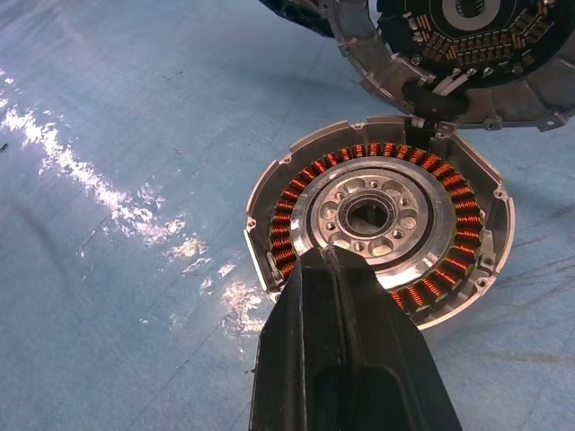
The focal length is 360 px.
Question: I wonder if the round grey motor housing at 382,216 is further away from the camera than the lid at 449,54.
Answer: Yes

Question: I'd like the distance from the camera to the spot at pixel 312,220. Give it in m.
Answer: Its depth is about 0.146 meters.

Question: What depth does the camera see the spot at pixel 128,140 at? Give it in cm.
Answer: Maybe 25.4 centimeters.

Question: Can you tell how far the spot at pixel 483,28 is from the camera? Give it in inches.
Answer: Its depth is about 4.4 inches.

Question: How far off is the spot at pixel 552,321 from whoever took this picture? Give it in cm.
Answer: 12.7 centimeters from the camera.

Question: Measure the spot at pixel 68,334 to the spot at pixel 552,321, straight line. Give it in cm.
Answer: Best guess: 21.2 centimeters.

